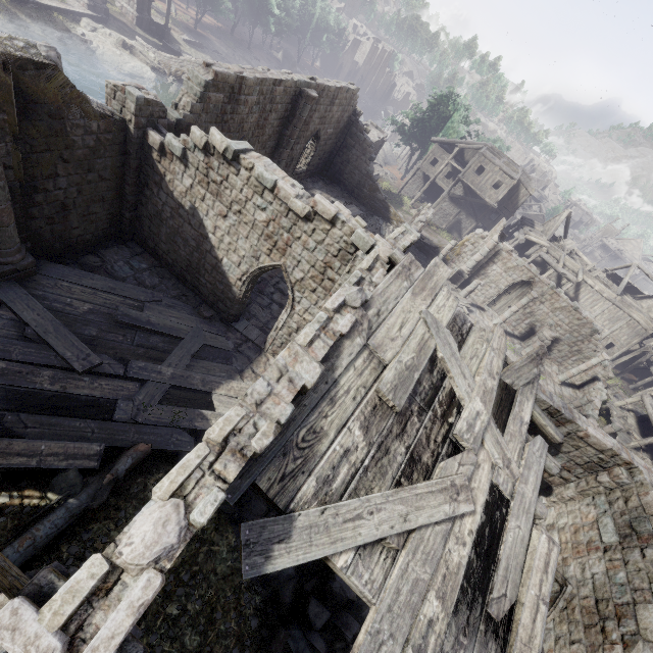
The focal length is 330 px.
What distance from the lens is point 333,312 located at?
6812mm

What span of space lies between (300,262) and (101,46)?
127ft

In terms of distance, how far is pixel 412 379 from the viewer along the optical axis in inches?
278

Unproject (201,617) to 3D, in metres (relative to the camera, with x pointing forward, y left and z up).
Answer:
(8.02, 3.07, -7.15)

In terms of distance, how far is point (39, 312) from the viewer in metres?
9.74

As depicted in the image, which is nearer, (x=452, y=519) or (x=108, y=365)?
(x=452, y=519)

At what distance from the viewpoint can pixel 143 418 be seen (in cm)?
956

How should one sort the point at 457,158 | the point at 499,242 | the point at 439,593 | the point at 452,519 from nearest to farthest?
the point at 439,593 < the point at 452,519 < the point at 499,242 < the point at 457,158

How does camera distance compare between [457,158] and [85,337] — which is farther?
[457,158]

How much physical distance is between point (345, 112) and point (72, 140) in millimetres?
19805

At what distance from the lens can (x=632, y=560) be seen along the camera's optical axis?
8.26m

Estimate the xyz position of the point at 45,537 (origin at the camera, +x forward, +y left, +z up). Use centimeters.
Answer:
(702, 604, -453)

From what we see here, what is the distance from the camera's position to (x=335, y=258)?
33.5 ft

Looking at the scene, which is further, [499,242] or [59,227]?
[499,242]

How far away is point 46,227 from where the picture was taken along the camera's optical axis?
35.1ft

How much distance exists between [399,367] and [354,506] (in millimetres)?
2861

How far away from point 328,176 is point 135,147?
20.2 meters

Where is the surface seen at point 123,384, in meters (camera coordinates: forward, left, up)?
(9.92, 6.15, -1.75)

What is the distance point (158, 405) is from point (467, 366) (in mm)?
9091

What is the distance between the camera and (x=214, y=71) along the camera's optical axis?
12.1 meters

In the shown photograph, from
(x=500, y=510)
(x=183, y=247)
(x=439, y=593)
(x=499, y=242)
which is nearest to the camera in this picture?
(x=439, y=593)

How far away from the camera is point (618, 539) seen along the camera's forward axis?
879 centimetres

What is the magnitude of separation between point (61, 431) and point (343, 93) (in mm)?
23805
